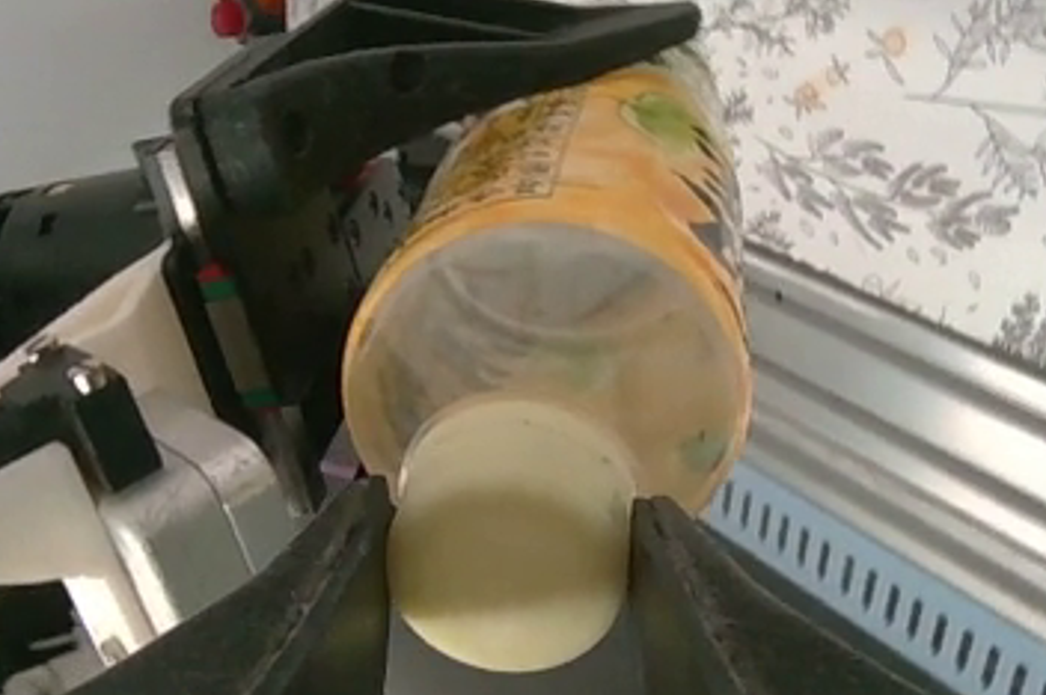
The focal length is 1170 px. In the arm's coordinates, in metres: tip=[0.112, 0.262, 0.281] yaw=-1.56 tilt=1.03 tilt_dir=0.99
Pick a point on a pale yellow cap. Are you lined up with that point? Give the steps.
Pale yellow cap: at (509, 559)
Spot straight below the gripper: (743, 433)
Error right in the image ~ 0.009 m, after correcting for the viewing angle (in raw pixels, the point is left of the landing spot)
Error up in the image ~ 0.000 m
Image right, in the arm's axes = (cos(yaw), sin(yaw)) = (cos(-1.56), sin(-1.56)) = (0.011, -1.000)
Image up, in the arm's axes = (-sin(yaw), cos(yaw)) = (1.000, 0.011)
Move = error right * image right + error up * image up = 0.009 * (0.011, -1.000) + 0.000 * (1.000, 0.011) = (0.000, -0.009) m
New position = tip + move = (0.112, 0.262) + (0.000, -0.009) = (0.112, 0.253) m
Length of the move = sqrt(0.000**2 + (-0.009)**2) = 0.009 m
Lined up (within 0.02 m)? 0.009 < 0.02, so yes
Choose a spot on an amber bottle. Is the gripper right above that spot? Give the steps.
Amber bottle: at (563, 292)
Spot straight below the gripper: (743, 433)
Error right in the image ~ -0.019 m
Error up in the image ~ 0.020 m
Image right, in the arm's axes = (cos(yaw), sin(yaw)) = (cos(-1.56), sin(-1.56)) = (0.011, -1.000)
Image up, in the arm's axes = (-sin(yaw), cos(yaw)) = (1.000, 0.011)
Move = error right * image right + error up * image up = -0.019 * (0.011, -1.000) + 0.020 * (1.000, 0.011) = (0.020, 0.019) m
New position = tip + move = (0.112, 0.262) + (0.020, 0.019) = (0.132, 0.281) m
Length of the move = sqrt(0.020**2 + 0.019**2) = 0.028 m
Lined up (within 0.02 m)? 0.028 >= 0.02, so no
